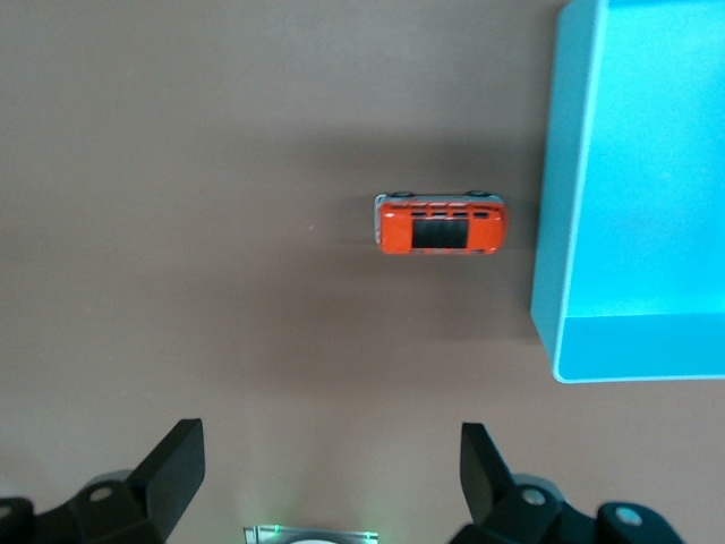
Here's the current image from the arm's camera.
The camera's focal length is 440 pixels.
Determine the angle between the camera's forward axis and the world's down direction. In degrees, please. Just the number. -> 23
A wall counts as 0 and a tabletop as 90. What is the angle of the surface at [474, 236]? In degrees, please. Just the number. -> 88
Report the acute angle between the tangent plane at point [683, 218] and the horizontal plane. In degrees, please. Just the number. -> 1
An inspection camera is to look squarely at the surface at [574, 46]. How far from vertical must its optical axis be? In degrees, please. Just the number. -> 85
